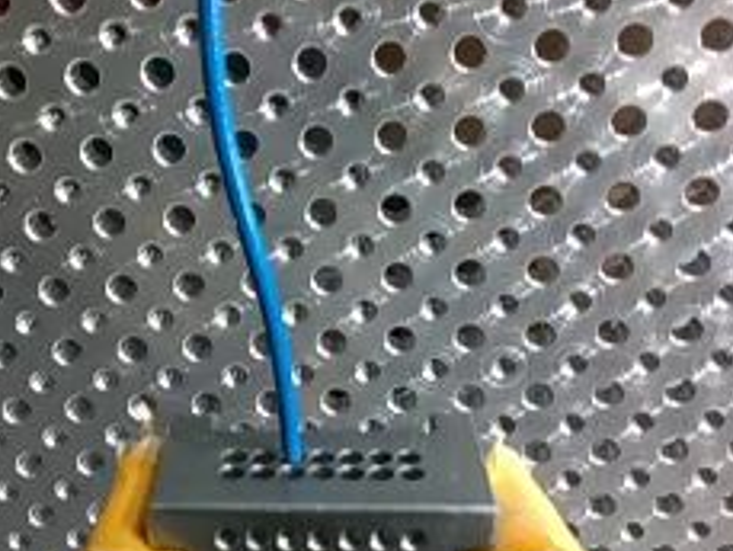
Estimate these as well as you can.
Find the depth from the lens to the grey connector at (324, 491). 114mm
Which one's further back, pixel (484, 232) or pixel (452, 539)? pixel (484, 232)
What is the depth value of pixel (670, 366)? 284mm
